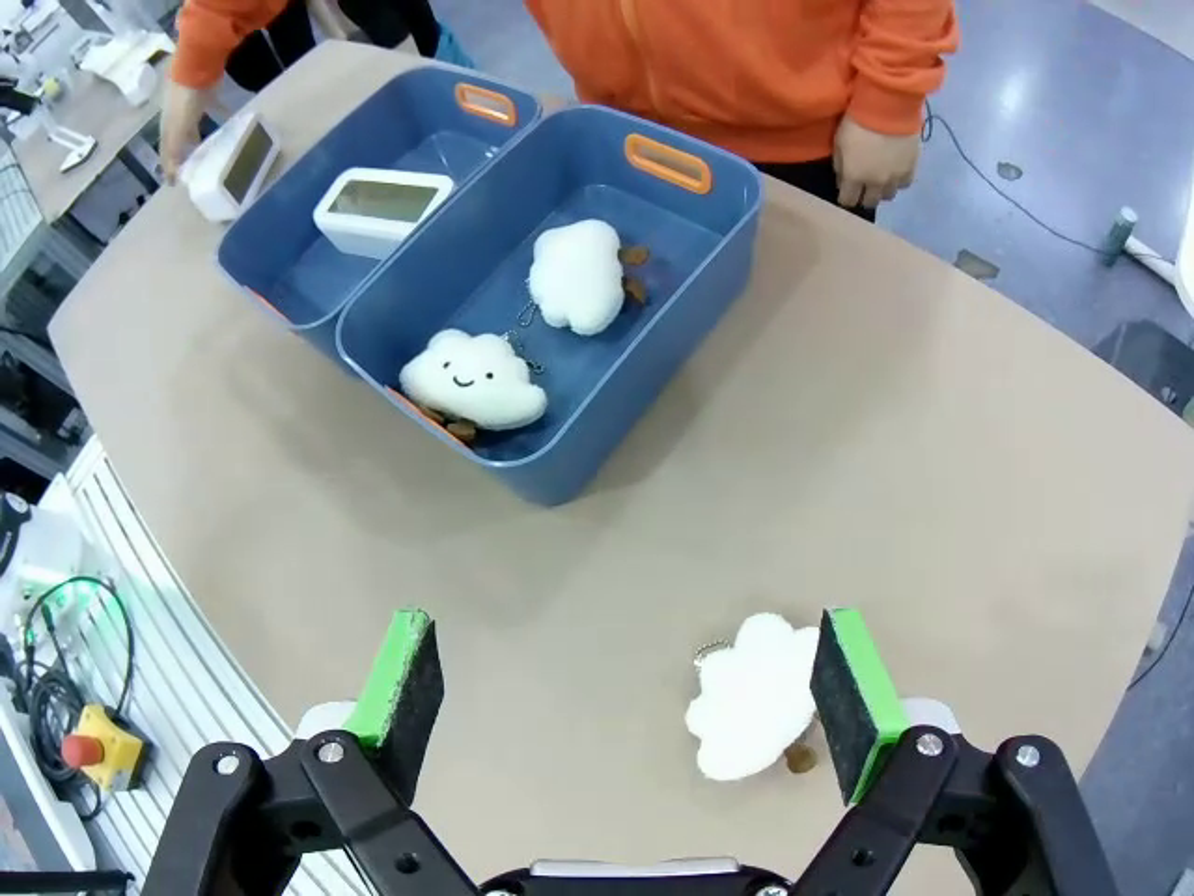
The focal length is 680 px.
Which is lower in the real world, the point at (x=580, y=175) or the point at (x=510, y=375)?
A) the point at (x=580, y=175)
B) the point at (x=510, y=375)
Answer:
A
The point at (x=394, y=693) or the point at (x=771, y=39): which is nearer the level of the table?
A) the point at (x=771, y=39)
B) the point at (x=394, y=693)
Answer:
A
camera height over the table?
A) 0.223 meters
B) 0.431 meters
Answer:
B
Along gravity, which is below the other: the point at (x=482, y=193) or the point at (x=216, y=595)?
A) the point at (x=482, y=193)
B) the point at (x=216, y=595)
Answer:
B
